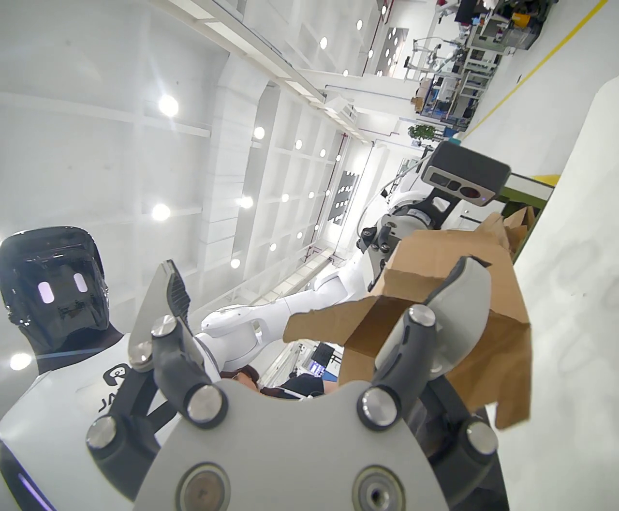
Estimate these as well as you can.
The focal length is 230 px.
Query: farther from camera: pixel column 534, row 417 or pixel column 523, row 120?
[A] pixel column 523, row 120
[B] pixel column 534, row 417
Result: A
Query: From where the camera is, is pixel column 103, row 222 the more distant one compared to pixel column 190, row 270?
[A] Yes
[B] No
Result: B
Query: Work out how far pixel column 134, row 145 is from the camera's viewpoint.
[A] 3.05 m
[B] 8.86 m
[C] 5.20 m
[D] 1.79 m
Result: A
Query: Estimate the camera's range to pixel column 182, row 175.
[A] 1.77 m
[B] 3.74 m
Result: B
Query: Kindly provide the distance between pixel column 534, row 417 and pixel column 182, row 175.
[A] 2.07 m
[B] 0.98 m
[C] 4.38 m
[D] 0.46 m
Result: C
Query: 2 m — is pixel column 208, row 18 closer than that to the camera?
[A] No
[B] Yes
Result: A
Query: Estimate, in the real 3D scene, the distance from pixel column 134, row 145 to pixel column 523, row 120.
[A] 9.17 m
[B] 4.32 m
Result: B
